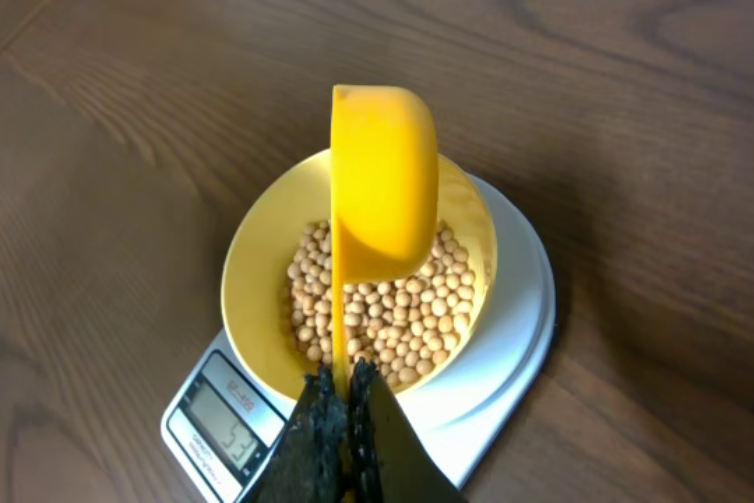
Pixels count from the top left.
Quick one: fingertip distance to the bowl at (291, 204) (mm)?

143 mm

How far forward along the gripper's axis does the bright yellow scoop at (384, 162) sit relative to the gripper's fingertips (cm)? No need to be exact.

4 cm

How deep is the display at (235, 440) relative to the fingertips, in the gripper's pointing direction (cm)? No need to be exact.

11 cm

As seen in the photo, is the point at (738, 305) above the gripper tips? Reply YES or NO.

YES

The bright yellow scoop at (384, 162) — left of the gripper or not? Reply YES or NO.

NO

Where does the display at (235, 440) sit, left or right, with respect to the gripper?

Left

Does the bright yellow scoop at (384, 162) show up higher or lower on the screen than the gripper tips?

Higher

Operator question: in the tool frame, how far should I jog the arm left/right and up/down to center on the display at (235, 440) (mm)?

52 mm left, 123 mm down

